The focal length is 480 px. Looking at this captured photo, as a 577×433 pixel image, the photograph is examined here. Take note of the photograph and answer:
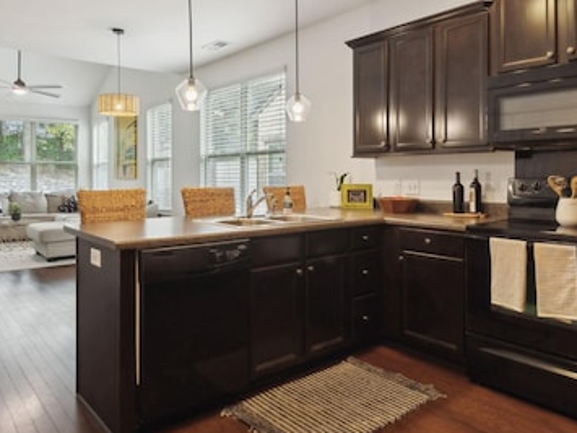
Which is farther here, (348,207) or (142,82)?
(142,82)

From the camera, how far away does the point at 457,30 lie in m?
3.36

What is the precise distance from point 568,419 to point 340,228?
1535mm

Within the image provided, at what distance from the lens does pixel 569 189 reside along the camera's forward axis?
302 cm

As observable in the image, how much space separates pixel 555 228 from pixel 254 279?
69.1 inches

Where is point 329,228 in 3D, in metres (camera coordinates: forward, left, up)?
(3.13, -0.25, -0.07)

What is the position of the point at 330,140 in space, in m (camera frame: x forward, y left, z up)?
(4.73, -0.40, 0.75)

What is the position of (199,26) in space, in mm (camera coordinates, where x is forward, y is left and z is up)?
(4756, 921, 1942)

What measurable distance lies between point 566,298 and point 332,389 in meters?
1.33

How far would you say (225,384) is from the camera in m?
2.61

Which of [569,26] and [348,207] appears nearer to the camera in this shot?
[569,26]

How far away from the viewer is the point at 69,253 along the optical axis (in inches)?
265

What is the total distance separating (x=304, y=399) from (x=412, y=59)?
8.20ft

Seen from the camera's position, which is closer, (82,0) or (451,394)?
(451,394)

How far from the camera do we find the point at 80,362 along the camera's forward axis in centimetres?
264

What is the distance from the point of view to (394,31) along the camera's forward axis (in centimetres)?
373

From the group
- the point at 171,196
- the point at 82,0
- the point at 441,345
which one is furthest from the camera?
the point at 171,196

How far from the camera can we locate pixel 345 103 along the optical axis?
15.0ft

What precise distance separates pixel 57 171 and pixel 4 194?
4.88ft

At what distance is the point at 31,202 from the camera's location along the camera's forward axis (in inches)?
356

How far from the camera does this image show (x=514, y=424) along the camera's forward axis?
261 centimetres

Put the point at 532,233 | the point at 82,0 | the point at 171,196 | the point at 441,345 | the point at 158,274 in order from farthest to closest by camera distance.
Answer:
the point at 171,196 → the point at 82,0 → the point at 441,345 → the point at 532,233 → the point at 158,274

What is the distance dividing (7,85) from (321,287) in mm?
8526
